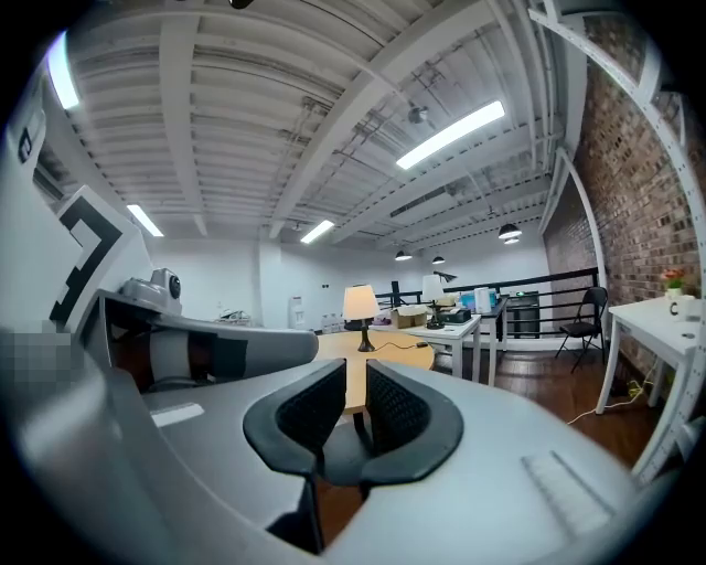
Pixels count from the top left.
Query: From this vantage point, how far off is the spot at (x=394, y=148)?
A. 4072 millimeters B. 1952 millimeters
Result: B.
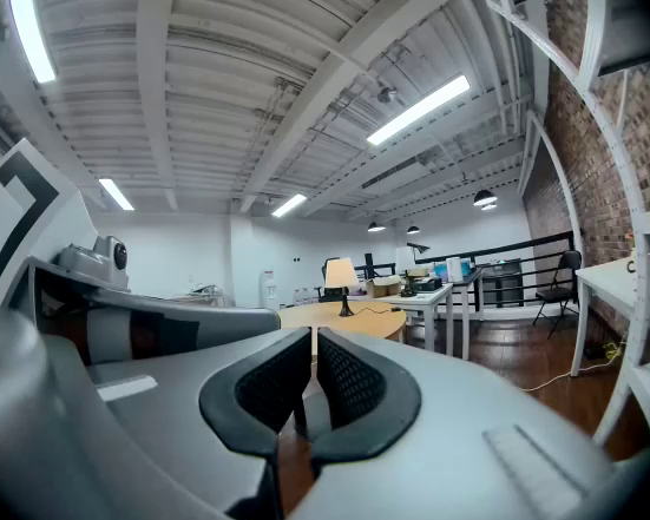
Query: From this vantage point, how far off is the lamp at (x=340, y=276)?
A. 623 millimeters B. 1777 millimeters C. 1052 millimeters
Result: C.
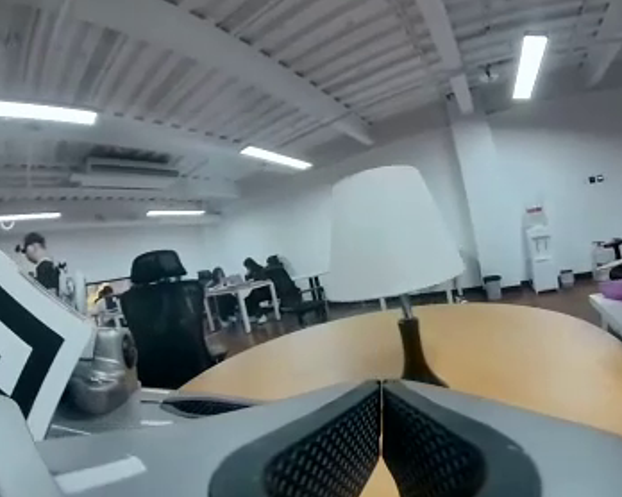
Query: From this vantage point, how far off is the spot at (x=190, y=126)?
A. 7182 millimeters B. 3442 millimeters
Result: B.
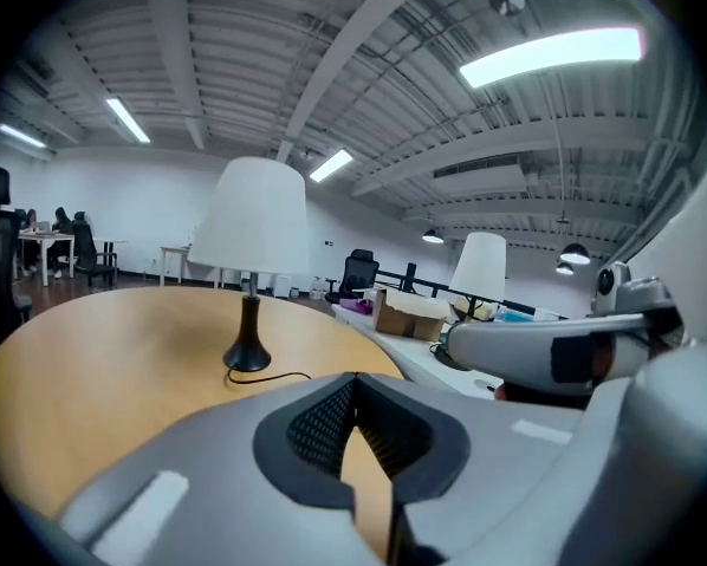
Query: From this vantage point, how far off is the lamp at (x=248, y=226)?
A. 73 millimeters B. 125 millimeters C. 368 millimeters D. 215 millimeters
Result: D.
